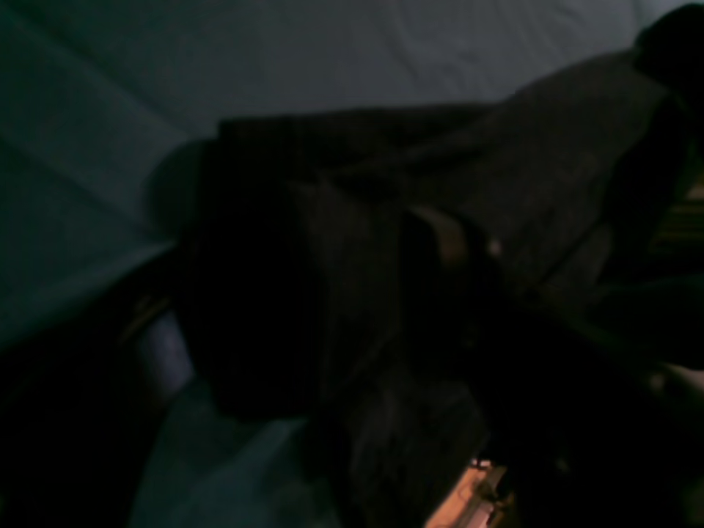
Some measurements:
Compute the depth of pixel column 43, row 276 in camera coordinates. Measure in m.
0.100 meters

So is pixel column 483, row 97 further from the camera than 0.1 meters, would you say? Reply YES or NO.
YES

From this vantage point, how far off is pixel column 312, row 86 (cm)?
14.8 centimeters

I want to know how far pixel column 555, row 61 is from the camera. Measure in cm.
25.2 centimeters

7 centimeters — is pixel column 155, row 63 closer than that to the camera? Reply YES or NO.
NO

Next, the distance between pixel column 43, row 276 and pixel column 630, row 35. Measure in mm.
428 millimeters

